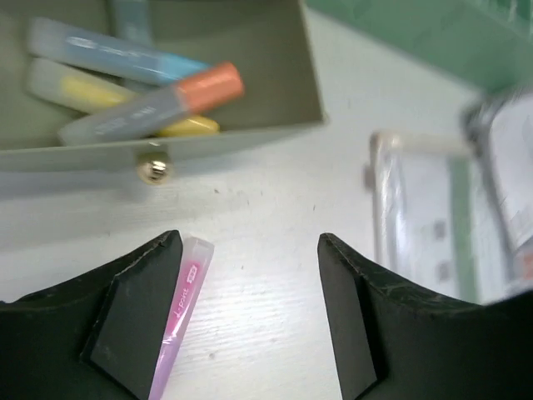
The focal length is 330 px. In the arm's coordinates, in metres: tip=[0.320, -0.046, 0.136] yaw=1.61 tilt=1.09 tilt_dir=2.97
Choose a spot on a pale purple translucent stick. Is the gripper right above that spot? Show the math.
Pale purple translucent stick: pixel (198, 250)
Spot straight below the gripper: (197, 247)
Gap right in the image ≈ 0.001 m
Gap up in the image ≈ -0.003 m
Image right, in the arm's axes = (cos(yaw), sin(yaw)) = (cos(1.61), sin(1.61)) = (-0.039, 0.999)
Image up, in the arm's axes = (-sin(yaw), cos(yaw)) = (-0.999, -0.039)
Move = gap right * image right + gap up * image up = 0.001 * (-0.039, 0.999) + (-0.003) * (-0.999, -0.039) = (0.003, 0.001) m
Target = tip + move = (0.320, -0.046) + (0.003, 0.001) = (0.323, -0.045) m
Length of the move = sqrt(0.003^2 + 0.001^2) = 0.003 m
Lined up (within 0.02 m)? 0.003 < 0.02, so yes
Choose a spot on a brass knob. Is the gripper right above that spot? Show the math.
Brass knob: pixel (154, 166)
Spot straight below the gripper: (197, 247)
Gap right in the image ≈ -0.039 m
Gap up in the image ≈ 0.046 m
Image right, in the arm's axes = (cos(yaw), sin(yaw)) = (cos(1.61), sin(1.61)) = (-0.039, 0.999)
Image up, in the arm's axes = (-sin(yaw), cos(yaw)) = (-0.999, -0.039)
Move = gap right * image right + gap up * image up = -0.039 * (-0.039, 0.999) + 0.046 * (-0.999, -0.039) = (-0.044, -0.041) m
Target = tip + move = (0.320, -0.046) + (-0.044, -0.041) = (0.276, -0.087) m
Length of the move = sqrt((-0.044)^2 + (-0.041)^2) = 0.060 m
Lined up (within 0.02 m)? 0.060 >= 0.02, so no
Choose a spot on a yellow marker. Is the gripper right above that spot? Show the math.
Yellow marker: pixel (60, 83)
Spot straight below the gripper: (197, 247)
Gap right in the image ≈ -0.096 m
Gap up in the image ≈ 0.095 m
Image right, in the arm's axes = (cos(yaw), sin(yaw)) = (cos(1.61), sin(1.61)) = (-0.039, 0.999)
Image up, in the arm's axes = (-sin(yaw), cos(yaw)) = (-0.999, -0.039)
Move = gap right * image right + gap up * image up = -0.096 * (-0.039, 0.999) + 0.095 * (-0.999, -0.039) = (-0.091, -0.100) m
Target = tip + move = (0.320, -0.046) + (-0.091, -0.100) = (0.229, -0.146) m
Length of the move = sqrt((-0.091)^2 + (-0.100)^2) = 0.135 m
Lined up (within 0.02 m)? 0.135 >= 0.02, so no
